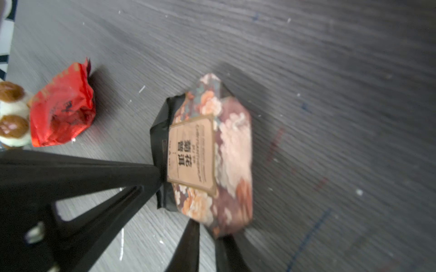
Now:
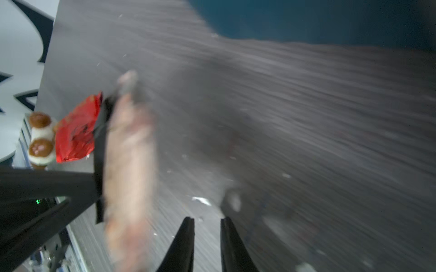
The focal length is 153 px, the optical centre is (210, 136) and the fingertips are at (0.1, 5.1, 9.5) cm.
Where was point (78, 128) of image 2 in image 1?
[59, 105]
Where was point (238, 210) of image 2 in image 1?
[280, 229]
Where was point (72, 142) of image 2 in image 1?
[51, 121]
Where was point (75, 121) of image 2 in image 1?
[56, 95]
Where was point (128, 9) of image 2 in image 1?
out of view
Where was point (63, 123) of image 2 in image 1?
[39, 97]
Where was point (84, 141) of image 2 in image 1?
[67, 122]
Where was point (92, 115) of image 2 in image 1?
[77, 90]
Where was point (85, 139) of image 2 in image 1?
[69, 119]
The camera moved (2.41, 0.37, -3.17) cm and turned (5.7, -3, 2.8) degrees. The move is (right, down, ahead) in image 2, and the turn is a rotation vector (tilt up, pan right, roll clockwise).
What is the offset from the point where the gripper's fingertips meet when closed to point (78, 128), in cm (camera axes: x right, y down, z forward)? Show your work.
In image 1: (59, 105)
Lens distortion: small
With the camera's turn undone = (59, 105) rotated by (-5.7, 3, -2.8) degrees = (75, 128)
Shift in x = 75 - 78 = -3 px, too small to triangulate
Depth ≈ 18.9 cm
Right of the camera = (x - centre x) * depth / focal length = (78 - 210) * 18.9 / 153 = -16.3 cm
Down from the camera = (y - centre y) * depth / focal length = (128 - 136) * 18.9 / 153 = -1.0 cm
From the fingertips = (right, down, depth) - fingertips = (-16.3, -1.0, 18.9) - (0.1, 5.1, 9.5) = (-16.4, -6.1, 9.4) cm
Would the fingertips close on that exact spot? no
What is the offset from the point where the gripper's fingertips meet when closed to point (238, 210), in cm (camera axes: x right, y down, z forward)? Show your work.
In image 1: (280, 229)
Lens distortion: small
With the camera's turn undone = (280, 229) rotated by (-5.7, 3, -2.8) degrees = (301, 250)
Shift in x = 301 - 238 = 63 px
Pixels from centre = 301 - 210 = 91 px
Depth = (focal length * move right - pixels from centre * move ahead) / shift = (153 * 2.41 - 91 * (-3.17)) / 63 = (368.73 - (-288.47)) / 63 = 657.2 / 63 = 10.4 cm
Right of the camera ≈ 1.9 cm
Down from the camera ≈ 4.7 cm
From the fingertips = (right, down, depth) - fingertips = (1.9, 4.7, 10.4) - (0.1, 5.1, 9.5) = (1.8, -0.4, 0.9) cm
Would the fingertips close on that exact spot? maybe
